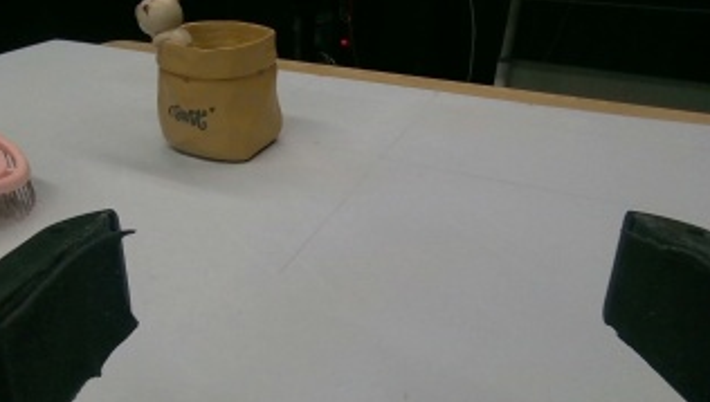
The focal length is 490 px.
Need depth of the spot at pixel (x=252, y=209) from the camera. -> Estimated at 27.5 cm.
Give a pixel on the pot, and its distance along the optical axis in cm. -> (x=221, y=90), 29.7 cm
